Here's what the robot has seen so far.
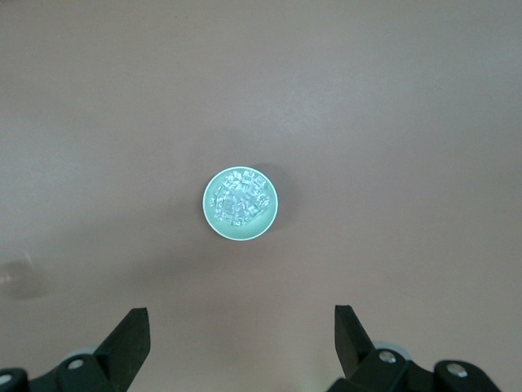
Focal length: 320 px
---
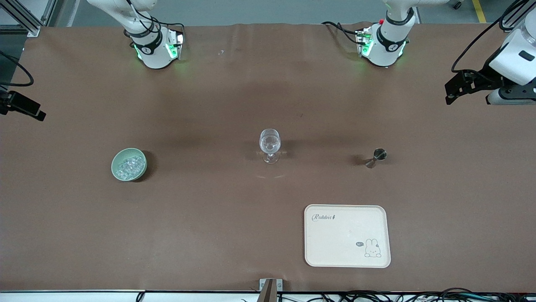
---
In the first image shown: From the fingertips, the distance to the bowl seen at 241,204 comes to 43.6 cm.
